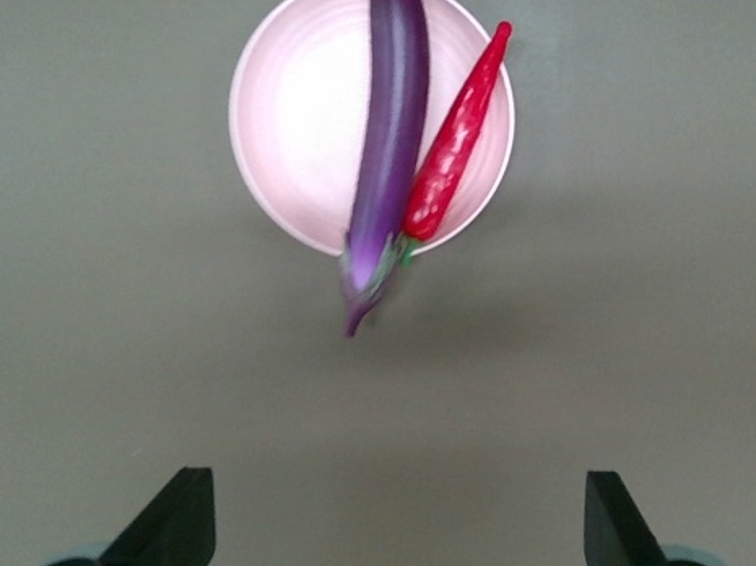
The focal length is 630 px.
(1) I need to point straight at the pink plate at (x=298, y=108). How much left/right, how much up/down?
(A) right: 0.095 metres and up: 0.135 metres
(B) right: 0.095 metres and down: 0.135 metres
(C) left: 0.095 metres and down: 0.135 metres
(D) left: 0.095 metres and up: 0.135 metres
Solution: (D)
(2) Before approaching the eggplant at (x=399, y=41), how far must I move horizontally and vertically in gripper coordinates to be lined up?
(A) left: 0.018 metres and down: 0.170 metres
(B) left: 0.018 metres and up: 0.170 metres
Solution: (B)
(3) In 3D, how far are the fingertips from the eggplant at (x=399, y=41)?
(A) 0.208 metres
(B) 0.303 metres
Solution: (B)
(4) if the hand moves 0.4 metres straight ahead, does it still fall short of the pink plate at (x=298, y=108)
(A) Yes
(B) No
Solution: (B)
